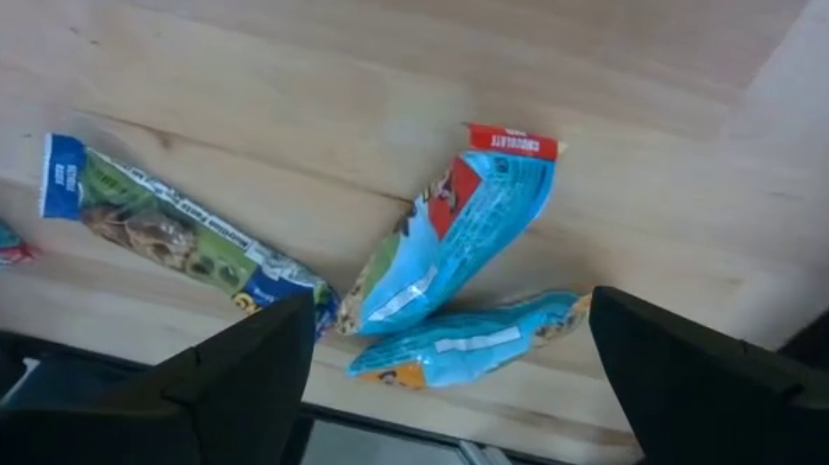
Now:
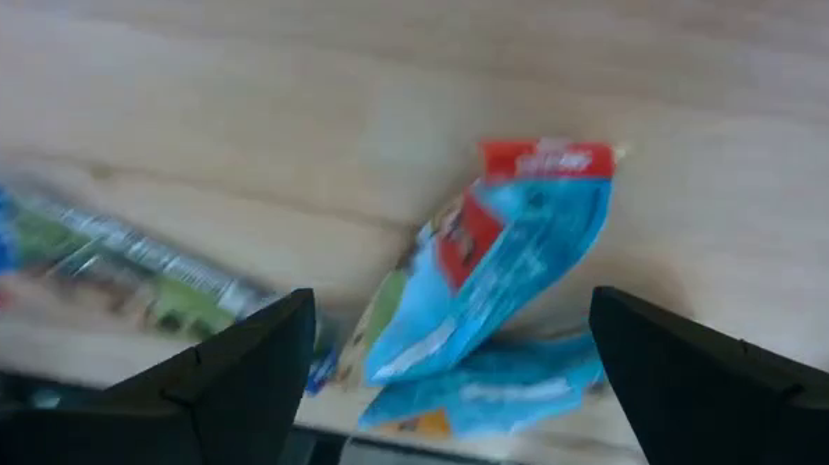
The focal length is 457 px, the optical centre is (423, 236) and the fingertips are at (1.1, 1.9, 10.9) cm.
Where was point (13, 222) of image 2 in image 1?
[89, 171]
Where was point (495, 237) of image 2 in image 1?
[472, 193]
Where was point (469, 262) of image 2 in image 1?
[452, 214]
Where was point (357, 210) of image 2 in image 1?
[365, 184]
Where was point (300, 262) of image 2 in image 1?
[312, 227]
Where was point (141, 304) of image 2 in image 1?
[182, 247]
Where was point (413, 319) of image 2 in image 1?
[403, 271]
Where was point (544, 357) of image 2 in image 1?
[503, 317]
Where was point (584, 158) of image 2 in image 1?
[537, 143]
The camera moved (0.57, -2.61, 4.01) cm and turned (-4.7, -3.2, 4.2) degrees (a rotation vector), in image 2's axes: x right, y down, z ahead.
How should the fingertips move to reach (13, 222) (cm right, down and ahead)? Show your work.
In image 1: (89, 171)
Lens distortion: small
With the camera's turn undone = (89, 171) rotated by (4.7, 3.2, -4.2) degrees = (118, 159)
Parallax in x = 118 - 13 = 105 px
Pixels from centre = 118 - 423 = -305 px
Depth = (focal length * move right - pixels from centre * move ahead) / parallax = (457 * 0.57 - (-305) * 4.01) / 105 = (260.49 - (-1223.05)) / 105 = 1483.54 / 105 = 14.1 cm
Right of the camera ≈ -12.8 cm
Down from the camera ≈ -0.4 cm
From the fingertips = (right, down, depth) - fingertips = (-12.8, -0.4, 14.1) - (1.1, 1.9, 10.9) = (-13.9, -2.3, 3.2) cm
Between the fingers? no
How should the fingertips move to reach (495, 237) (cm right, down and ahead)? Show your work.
In image 1: (472, 193)
Lens distortion: small
With the camera's turn undone = (472, 193) rotated by (4.7, 3.2, -4.2) degrees = (494, 150)
Parallax in y = 150 - 237 = -87 px
Pixels from centre = 150 - 236 = -86 px
Depth = (focal length * move down - pixels from centre * move ahead) / parallax = (457 * (-2.61) - (-86) * 4.01) / (-87) = (-1192.77 - (-344.86)) / (-87) = -847.91 / (-87) = 9.7 cm
Right of the camera = (x - centre x) * depth / focal length = (495 - 423) * 9.7 / 457 = 1.5 cm
Down from the camera = (y - centre y) * depth / focal length = (237 - 236) * 9.7 / 457 = 0.0 cm
From the fingertips = (right, down, depth) - fingertips = (1.5, 0.0, 9.7) - (1.1, 1.9, 10.9) = (0.4, -1.9, -1.2) cm
Between the fingers? no
